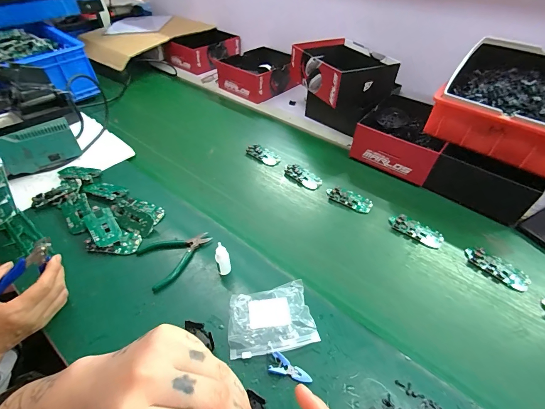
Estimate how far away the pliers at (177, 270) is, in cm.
49.7
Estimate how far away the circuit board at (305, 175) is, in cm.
66.0
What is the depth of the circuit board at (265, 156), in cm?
71.4
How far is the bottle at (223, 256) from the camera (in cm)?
45.4
